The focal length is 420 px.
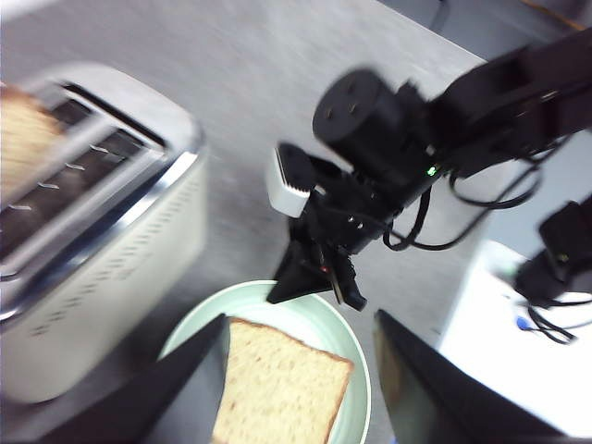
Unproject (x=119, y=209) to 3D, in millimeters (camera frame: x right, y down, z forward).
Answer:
(-134, -9, 308)

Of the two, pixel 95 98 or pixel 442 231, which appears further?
pixel 442 231

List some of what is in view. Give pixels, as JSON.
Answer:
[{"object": "plate", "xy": [356, 376]}]

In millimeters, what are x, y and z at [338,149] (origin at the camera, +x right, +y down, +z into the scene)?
(24, -49, 283)

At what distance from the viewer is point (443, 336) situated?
510mm

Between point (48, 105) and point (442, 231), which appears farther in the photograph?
point (442, 231)

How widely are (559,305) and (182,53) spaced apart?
0.682 m

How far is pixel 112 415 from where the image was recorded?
2.88 inches

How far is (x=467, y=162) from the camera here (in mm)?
303

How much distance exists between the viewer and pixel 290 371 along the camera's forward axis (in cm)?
33.9

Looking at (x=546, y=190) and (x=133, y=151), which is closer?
(x=133, y=151)

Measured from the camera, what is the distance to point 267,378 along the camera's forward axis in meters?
0.333

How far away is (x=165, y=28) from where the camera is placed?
0.735 m

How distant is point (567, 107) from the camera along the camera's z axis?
0.258 meters

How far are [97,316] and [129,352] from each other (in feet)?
0.334

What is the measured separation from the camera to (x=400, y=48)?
859mm

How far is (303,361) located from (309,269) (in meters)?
0.077

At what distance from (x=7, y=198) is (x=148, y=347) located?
0.205 meters
